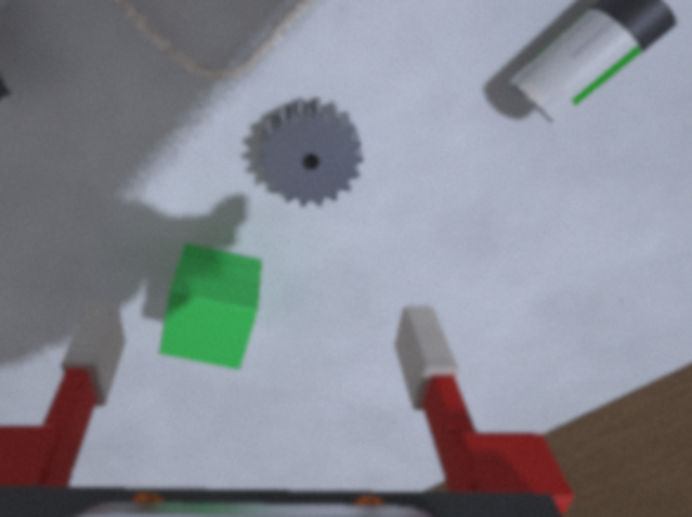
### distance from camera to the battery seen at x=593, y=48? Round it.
Roughly 20 centimetres

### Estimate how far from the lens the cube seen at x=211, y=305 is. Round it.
Roughly 23 centimetres

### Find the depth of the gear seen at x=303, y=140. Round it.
Roughly 21 centimetres

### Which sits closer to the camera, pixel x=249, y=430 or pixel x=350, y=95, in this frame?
Pixel x=350, y=95

